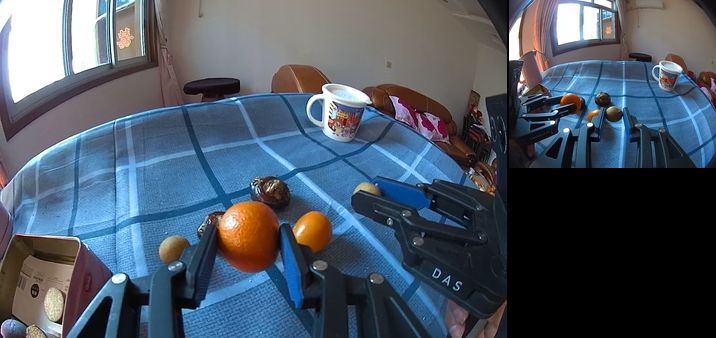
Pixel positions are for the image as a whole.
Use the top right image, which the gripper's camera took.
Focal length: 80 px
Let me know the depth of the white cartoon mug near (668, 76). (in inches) Somewhere near 8.8 inches.
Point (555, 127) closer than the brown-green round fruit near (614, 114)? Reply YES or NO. YES
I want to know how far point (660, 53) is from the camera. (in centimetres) Looks like 177.7 centimetres.
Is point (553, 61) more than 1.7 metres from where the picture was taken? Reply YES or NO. NO
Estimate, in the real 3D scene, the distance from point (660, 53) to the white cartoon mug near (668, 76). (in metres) It's about 2.147 metres.
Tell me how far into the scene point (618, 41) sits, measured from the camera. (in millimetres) Roughly 1991 millimetres.
